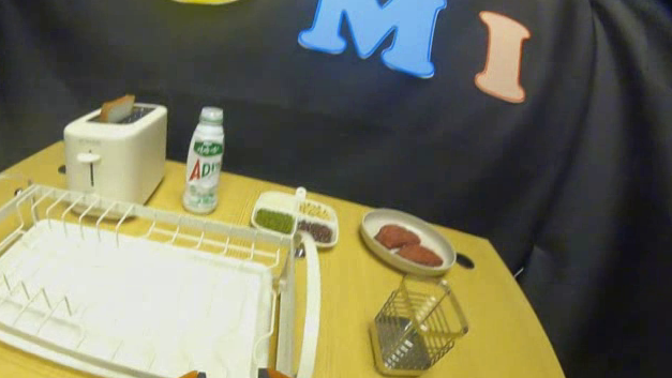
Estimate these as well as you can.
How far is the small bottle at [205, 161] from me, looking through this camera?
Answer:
52.8 cm
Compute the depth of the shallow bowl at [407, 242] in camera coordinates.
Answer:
66.1 cm
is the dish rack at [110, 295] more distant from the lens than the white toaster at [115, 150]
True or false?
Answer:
false
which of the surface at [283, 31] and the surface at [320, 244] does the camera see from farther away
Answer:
the surface at [283, 31]
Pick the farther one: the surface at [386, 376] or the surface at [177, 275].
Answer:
the surface at [177, 275]
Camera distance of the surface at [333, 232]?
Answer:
61.6 cm
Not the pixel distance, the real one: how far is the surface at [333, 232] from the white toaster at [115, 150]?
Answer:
39.1 cm
